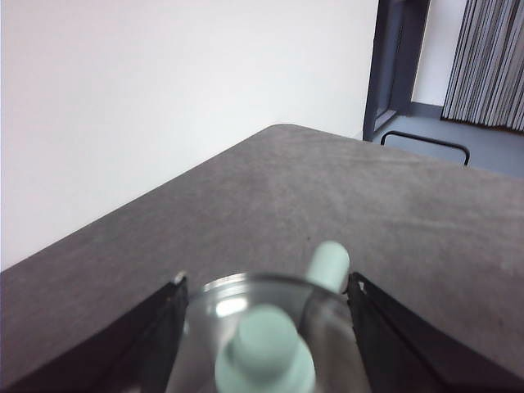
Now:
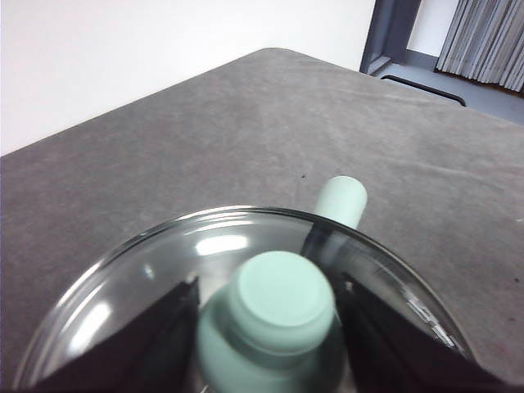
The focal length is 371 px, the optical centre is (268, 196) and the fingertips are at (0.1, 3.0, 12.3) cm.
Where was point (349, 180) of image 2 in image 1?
[334, 246]
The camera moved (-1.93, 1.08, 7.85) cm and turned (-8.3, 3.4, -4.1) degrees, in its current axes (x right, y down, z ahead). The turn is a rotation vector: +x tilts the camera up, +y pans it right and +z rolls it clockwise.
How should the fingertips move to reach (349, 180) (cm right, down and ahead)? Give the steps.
Match in image 1: (334, 246)
Lens distortion: small
With the camera's turn undone = (334, 246) rotated by (8.3, -3.4, 4.1) degrees = (309, 196)
Parallax in x = 309 - 349 = -40 px
Pixels from centre = 309 - 268 = 41 px
Depth = (focal length × move right - pixels from centre × move ahead) / parallax = (371 × (-1.93) - 41 × 7.85) / (-40) = (-716.03 - 321.85) / (-40) = -1037.88 / (-40) = 25.9 cm
Right of the camera = (x - centre x) × depth / focal length = (349 - 268) × 25.9 / 371 = 5.7 cm
Down from the camera = (y - centre y) × depth / focal length = (180 - 196) × 25.9 / 371 = -1.1 cm
Offset = (right, down, depth) - fingertips = (5.7, -1.1, 25.9) - (0.1, 3.0, 12.3) = (5.6, -4.1, 13.6) cm
Between the fingers? no
